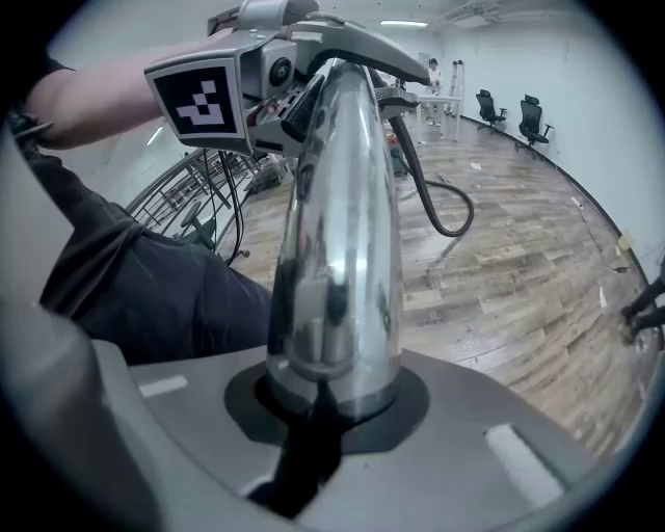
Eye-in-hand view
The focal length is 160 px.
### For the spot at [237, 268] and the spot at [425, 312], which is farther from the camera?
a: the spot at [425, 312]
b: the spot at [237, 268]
b

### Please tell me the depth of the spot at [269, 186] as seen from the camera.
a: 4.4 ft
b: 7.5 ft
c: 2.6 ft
b

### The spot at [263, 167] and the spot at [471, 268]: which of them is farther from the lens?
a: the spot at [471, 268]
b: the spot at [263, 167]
b

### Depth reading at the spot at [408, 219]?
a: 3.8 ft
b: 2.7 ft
a

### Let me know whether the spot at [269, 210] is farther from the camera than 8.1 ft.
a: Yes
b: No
b

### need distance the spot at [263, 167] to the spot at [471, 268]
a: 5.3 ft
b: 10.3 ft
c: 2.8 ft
b

